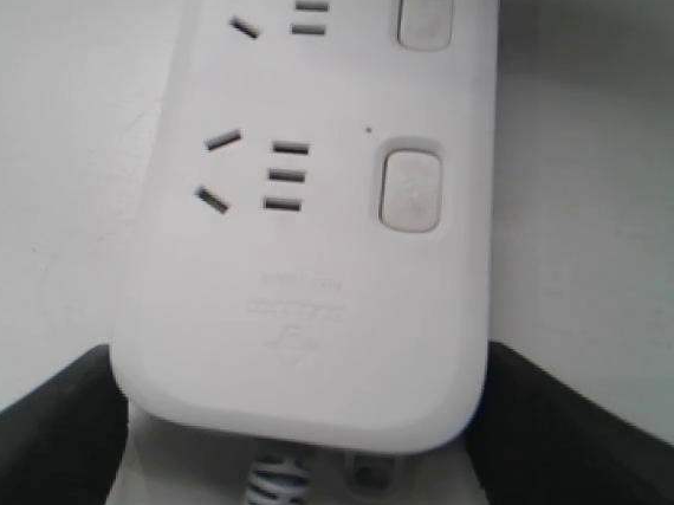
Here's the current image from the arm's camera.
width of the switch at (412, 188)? about 1.1cm
